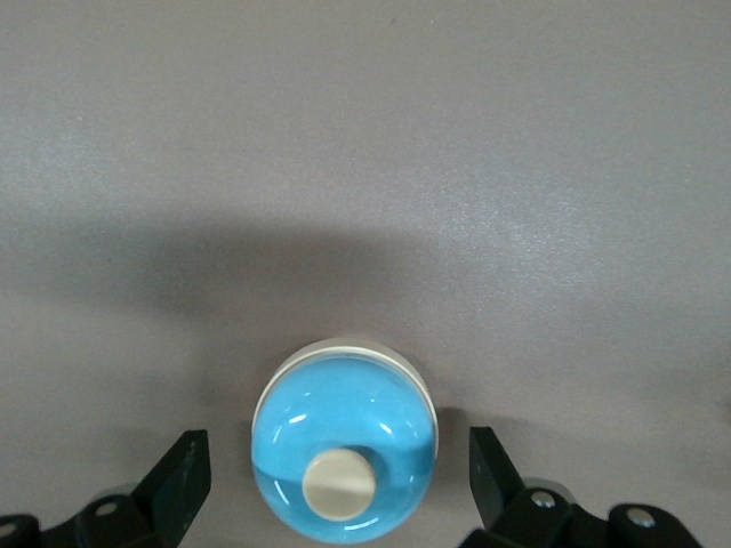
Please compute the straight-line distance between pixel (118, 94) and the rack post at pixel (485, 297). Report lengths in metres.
I'd need a view that shows the rack post, and this one doesn't.
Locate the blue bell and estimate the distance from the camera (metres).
(344, 434), 0.119 m
